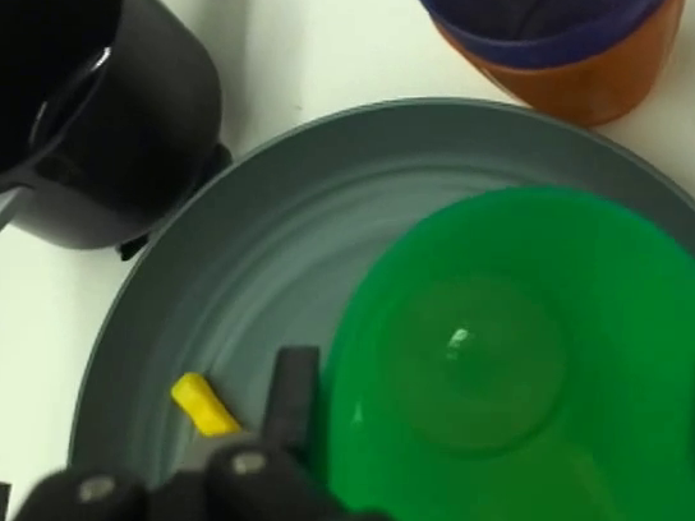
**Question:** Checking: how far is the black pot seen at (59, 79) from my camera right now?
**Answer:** 423 millimetres.

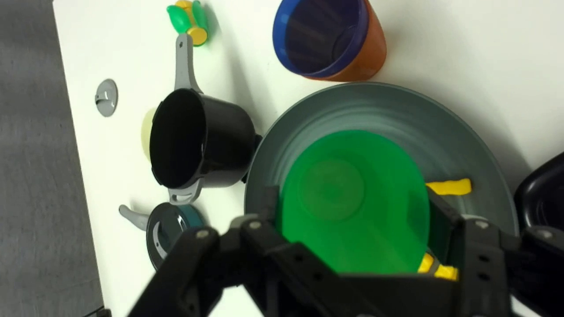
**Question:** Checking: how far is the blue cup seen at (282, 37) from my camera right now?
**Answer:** 266 millimetres.

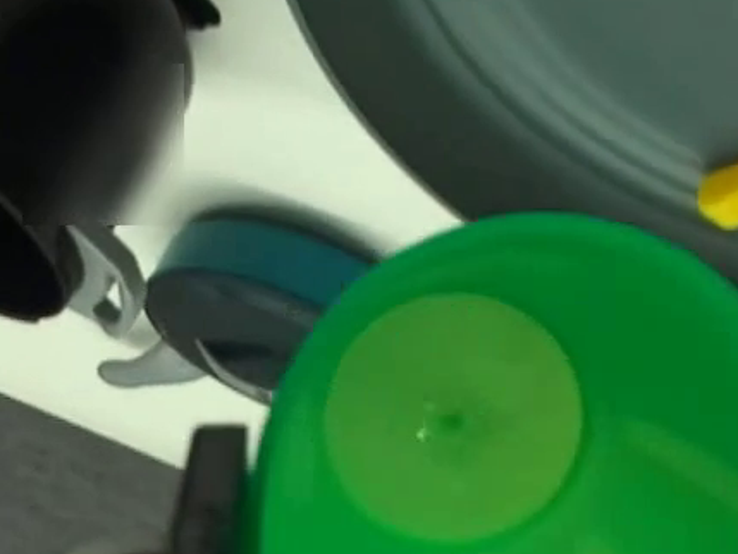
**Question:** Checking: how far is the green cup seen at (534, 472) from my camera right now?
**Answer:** 159 millimetres.

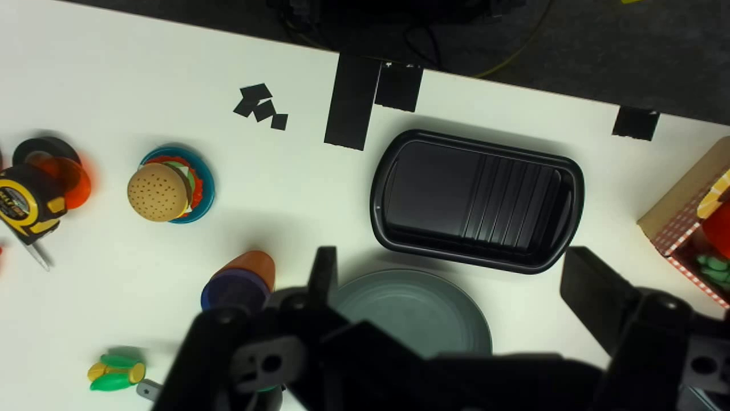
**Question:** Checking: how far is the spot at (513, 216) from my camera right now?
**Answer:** 537 millimetres.

